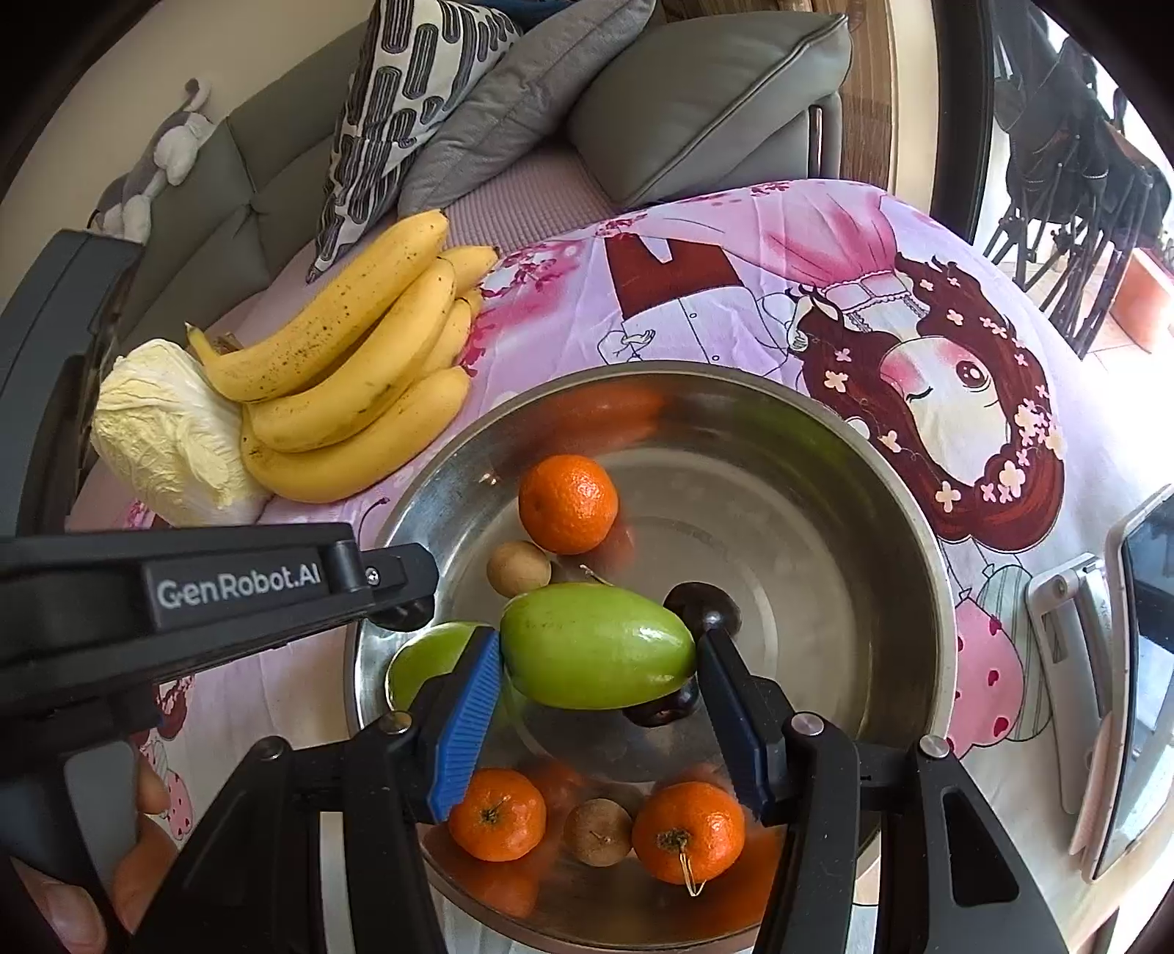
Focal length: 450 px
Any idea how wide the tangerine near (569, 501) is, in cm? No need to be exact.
4 cm
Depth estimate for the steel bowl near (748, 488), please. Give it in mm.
184 mm
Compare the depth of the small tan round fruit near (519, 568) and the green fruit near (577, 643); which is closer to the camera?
the green fruit
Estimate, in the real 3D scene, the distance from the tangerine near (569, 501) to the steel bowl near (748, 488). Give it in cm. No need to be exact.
8 cm
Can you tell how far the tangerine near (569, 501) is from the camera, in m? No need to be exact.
0.17 m
